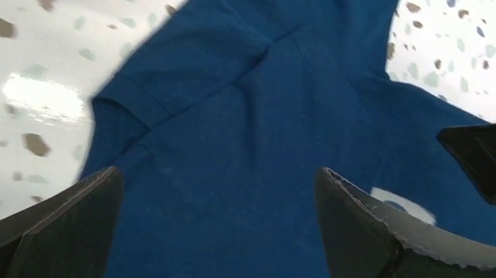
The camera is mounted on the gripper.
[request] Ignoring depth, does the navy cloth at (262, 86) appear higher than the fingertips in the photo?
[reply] Yes.
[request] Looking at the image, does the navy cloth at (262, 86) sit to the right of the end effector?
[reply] Yes.
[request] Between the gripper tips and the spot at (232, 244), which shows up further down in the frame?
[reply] The spot at (232, 244).
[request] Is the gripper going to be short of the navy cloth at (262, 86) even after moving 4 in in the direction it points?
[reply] Yes.
